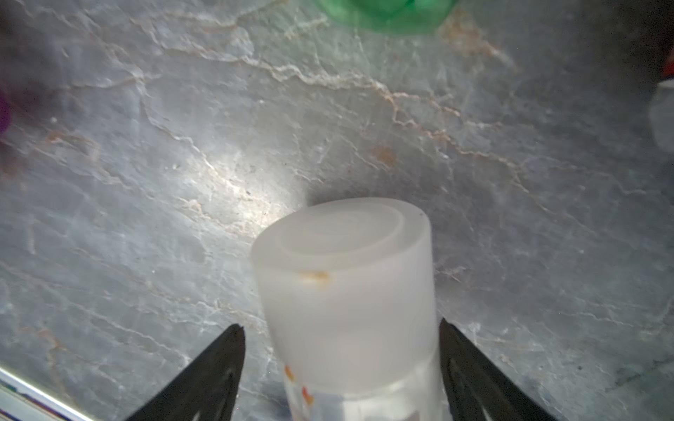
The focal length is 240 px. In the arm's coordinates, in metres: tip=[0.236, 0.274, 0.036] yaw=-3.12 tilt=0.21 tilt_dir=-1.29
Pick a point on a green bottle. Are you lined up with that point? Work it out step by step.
Green bottle: at (398, 16)
Going straight down, the gripper lands at: (342, 298)
Gap right in the picture ≈ 0.020 m
Gap up in the picture ≈ 0.114 m
Picture right, in the arm's axes = (cos(yaw), sin(yaw)) = (cos(-3.12), sin(-3.12)) = (-1.000, -0.022)
Picture up, in the arm's axes = (-sin(yaw), cos(yaw)) = (0.022, -1.000)
Move = gap right × picture right + gap up × picture up = 0.020 × (-1.000, -0.022) + 0.114 × (0.022, -1.000) = (-0.017, -0.114) m
Target = tip + move = (0.236, 0.274) + (-0.017, -0.114) = (0.219, 0.160) m
Distance to move = √((-0.017)² + (-0.114)²) = 0.115 m
Lined up (within 0.02 m)? 0.115 ≥ 0.02, so no
